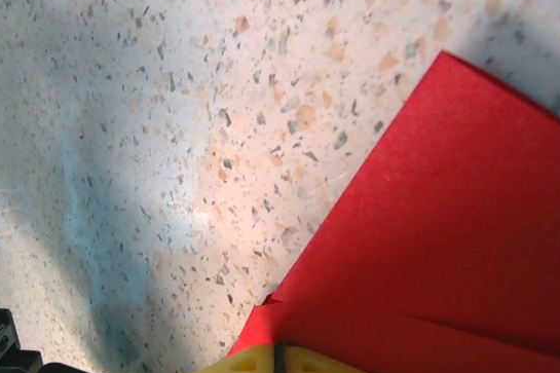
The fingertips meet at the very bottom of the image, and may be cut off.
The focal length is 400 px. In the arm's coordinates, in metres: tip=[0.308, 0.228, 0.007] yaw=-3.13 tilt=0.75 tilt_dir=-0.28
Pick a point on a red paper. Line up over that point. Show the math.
Red paper: pixel (453, 264)
Going straight down, the gripper lands at: (286, 363)
Offset right in the image: about 0.035 m
Offset up in the image: about 0.035 m
Image right, in the arm's axes = (cos(yaw), sin(yaw)) = (cos(-3.13), sin(-3.13)) = (-1.000, -0.012)
Image up, in the arm's axes = (-sin(yaw), cos(yaw)) = (0.012, -1.000)
Move = offset right * image right + offset up * image up = 0.035 * (-1.000, -0.012) + 0.035 * (0.012, -1.000) = (-0.035, -0.035) m
Goal = tip + move = (0.308, 0.228) + (-0.035, -0.035) = (0.273, 0.193) m
Distance to move = sqrt((-0.035)^2 + (-0.035)^2) = 0.049 m
Lined up already (within 0.02 m)? 0.049 >= 0.02, so no
